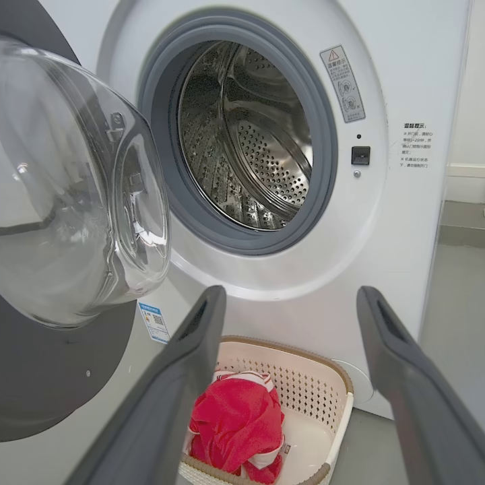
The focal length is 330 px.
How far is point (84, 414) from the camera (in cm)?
68.2
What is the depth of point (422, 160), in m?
0.366
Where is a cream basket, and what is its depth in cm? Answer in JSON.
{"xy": [312, 382], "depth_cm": 60.0}
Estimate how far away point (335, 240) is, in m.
0.484
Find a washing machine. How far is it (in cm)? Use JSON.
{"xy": [222, 159], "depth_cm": 88.7}
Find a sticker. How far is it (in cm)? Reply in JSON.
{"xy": [333, 56], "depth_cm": 37.3}
